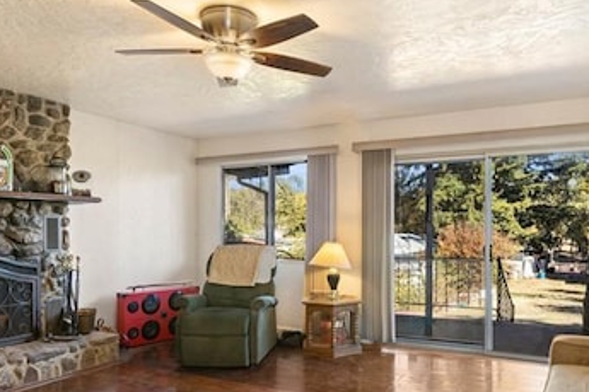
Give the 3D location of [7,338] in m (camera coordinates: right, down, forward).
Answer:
(-2.40, 1.22, 4.07)

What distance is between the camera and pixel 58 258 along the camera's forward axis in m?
4.61

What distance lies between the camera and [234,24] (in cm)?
258

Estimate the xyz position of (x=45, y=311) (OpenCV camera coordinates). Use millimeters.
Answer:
(-2255, 1075, 4396)

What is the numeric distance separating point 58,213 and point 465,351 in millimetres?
4189

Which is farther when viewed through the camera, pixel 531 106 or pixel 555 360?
pixel 531 106

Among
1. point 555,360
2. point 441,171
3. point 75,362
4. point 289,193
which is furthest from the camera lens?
point 289,193

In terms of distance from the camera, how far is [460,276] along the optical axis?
4799mm

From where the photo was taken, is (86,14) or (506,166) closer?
(86,14)

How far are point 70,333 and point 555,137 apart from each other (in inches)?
188

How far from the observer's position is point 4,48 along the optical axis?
133 inches

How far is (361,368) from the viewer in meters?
4.02

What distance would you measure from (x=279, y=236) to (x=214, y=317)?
1.85 metres

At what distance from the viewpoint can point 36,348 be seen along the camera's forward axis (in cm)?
397

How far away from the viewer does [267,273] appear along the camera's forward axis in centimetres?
478

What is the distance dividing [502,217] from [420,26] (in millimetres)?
2571

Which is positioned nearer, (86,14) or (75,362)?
(86,14)

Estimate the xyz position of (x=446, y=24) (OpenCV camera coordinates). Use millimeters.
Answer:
(889, -977, 2762)

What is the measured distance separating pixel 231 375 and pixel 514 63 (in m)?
3.31

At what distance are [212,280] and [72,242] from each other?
1414mm

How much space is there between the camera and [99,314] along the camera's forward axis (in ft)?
16.5

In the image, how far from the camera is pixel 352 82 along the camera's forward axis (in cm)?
383

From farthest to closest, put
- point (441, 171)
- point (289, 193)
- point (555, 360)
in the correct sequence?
point (289, 193) → point (441, 171) → point (555, 360)
